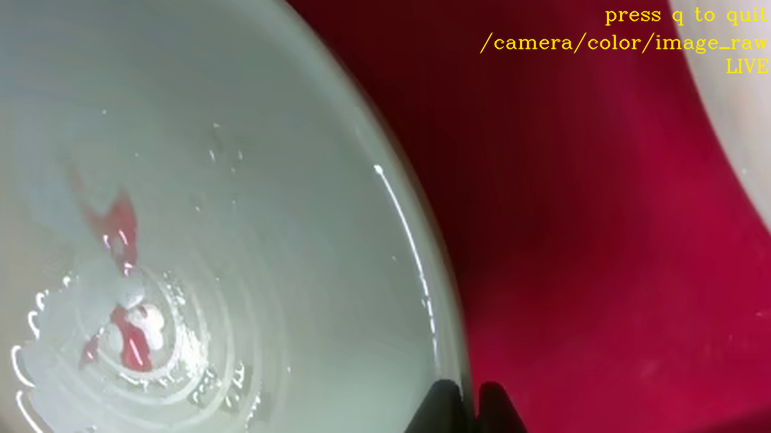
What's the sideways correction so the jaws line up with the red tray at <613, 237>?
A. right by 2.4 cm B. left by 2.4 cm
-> A.
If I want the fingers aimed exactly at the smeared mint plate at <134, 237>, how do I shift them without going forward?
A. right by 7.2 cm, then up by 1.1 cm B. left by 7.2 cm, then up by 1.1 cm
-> B.
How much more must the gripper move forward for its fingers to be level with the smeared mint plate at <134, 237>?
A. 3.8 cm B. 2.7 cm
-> A.
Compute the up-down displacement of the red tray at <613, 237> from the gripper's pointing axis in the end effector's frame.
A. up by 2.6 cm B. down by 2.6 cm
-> A.
